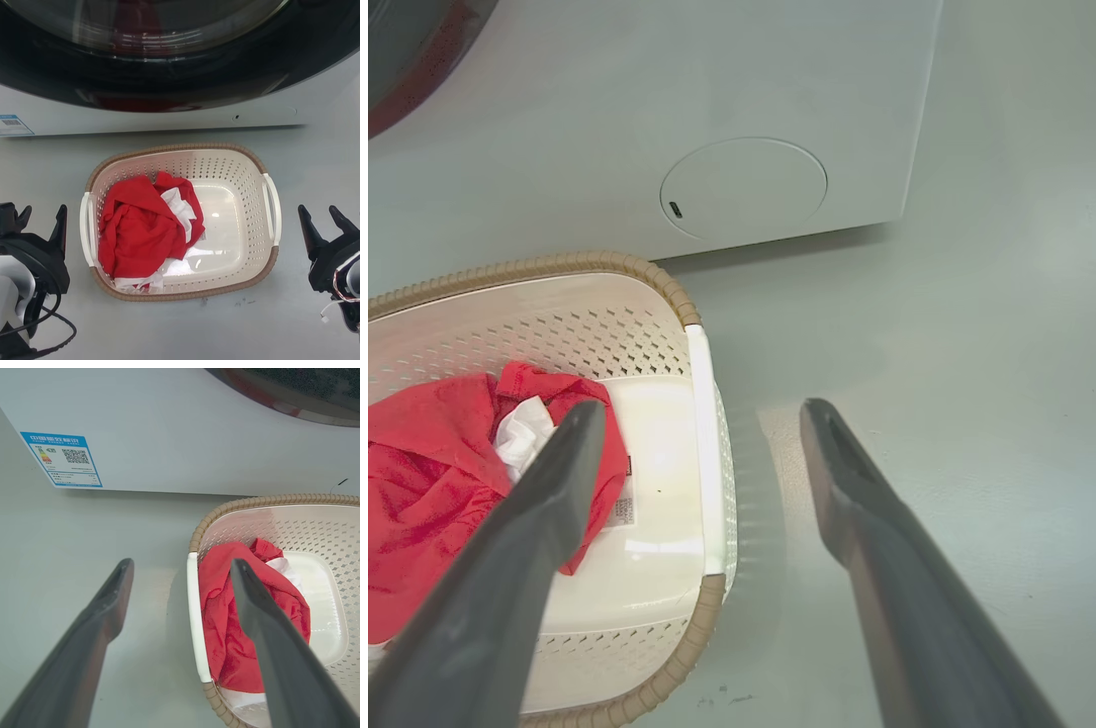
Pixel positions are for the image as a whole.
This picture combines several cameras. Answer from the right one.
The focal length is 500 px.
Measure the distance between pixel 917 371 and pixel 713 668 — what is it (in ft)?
0.769

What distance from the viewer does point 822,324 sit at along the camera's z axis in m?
0.371

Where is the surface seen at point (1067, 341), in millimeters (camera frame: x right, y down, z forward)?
(215, -14, 322)

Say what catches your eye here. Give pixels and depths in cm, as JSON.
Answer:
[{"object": "basket", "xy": [497, 324], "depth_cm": 30.6}]

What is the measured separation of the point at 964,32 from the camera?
1.415ft

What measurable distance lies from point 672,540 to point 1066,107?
425 millimetres

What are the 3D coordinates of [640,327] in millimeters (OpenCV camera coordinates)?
(-56, -22, 306)

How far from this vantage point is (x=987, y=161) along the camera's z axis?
384 mm

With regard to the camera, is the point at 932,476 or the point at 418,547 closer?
the point at 418,547

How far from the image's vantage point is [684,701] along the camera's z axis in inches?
11.50

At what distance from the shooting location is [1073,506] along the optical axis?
0.286m

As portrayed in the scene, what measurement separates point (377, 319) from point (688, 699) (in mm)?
301

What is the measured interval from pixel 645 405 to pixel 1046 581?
10.36 inches

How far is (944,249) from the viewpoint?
1.204 ft

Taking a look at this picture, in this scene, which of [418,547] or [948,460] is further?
[948,460]

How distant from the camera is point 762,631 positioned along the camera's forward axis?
0.299 metres

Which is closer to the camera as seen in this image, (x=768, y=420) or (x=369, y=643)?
(x=369, y=643)

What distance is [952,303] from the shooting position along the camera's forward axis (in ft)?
1.154
